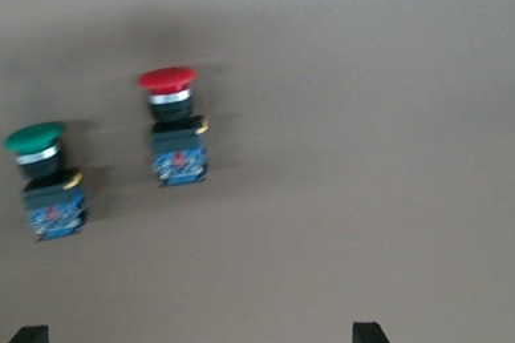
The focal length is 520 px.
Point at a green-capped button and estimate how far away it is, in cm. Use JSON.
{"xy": [29, 140], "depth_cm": 35.1}
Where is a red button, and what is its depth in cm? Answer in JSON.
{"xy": [166, 80], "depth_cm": 34.6}
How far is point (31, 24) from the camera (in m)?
0.35
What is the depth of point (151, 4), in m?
0.35
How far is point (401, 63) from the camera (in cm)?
37.2
